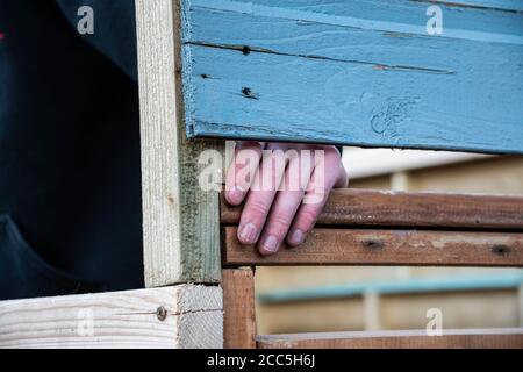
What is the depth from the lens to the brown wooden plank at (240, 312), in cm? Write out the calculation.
Edges: (237, 268), (240, 348)
True span across the view ≈ 5.3 cm
Span in pixels = √((240 - 237)² + (348 - 268)²) = 80 px
Focal length ≈ 1500 px
Distance from the camera = focal length × true span / span in pixels = 1500 × 5.3 / 80 = 99.4 cm
